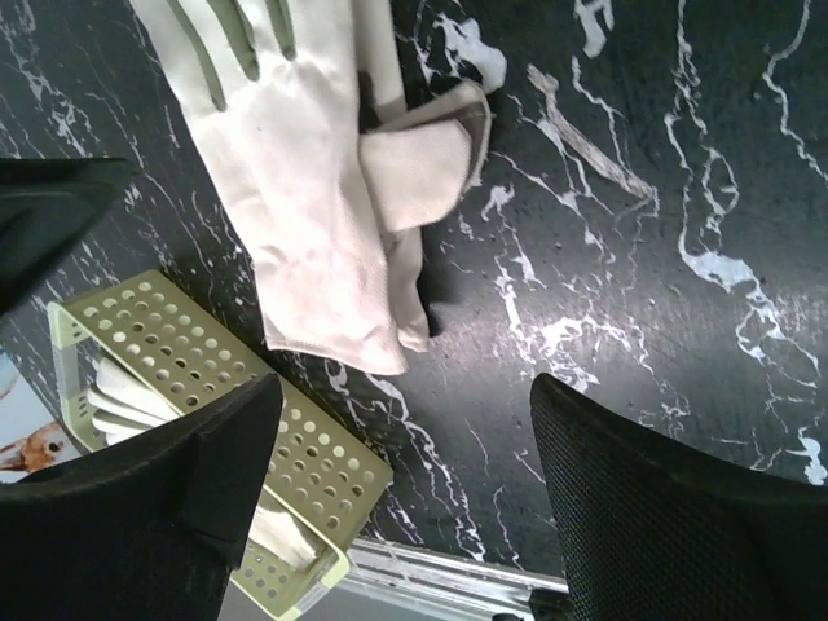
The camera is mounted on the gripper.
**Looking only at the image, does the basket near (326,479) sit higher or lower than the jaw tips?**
In the image, the basket near (326,479) appears lower than the jaw tips.

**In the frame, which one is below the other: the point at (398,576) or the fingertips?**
The point at (398,576) appears below the fingertips in the frame.

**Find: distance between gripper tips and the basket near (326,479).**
It's 251mm.

